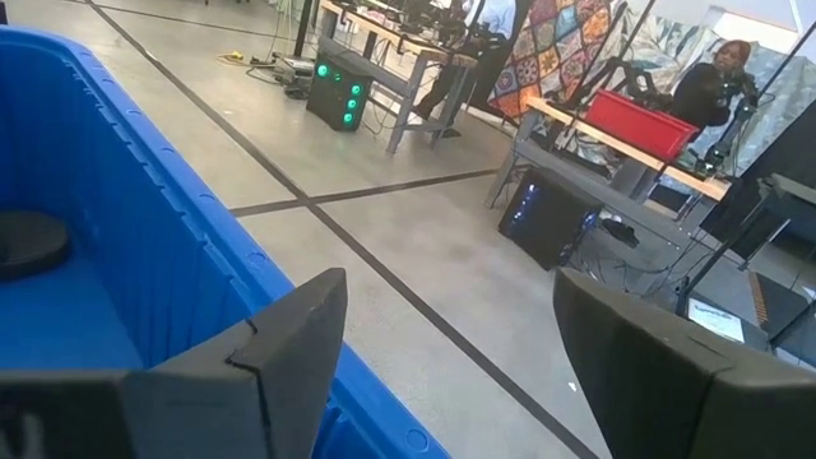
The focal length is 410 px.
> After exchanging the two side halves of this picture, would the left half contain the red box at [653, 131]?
yes
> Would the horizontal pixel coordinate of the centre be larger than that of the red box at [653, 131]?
no
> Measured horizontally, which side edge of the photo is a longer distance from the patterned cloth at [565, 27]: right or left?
left
